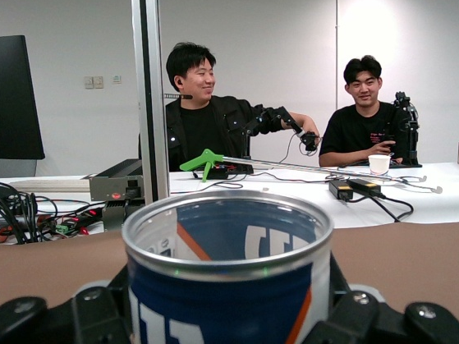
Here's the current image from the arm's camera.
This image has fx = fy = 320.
Q1. Fingertips to the can at (229,266), what's the distance in inches?
A1. about 2.9 inches

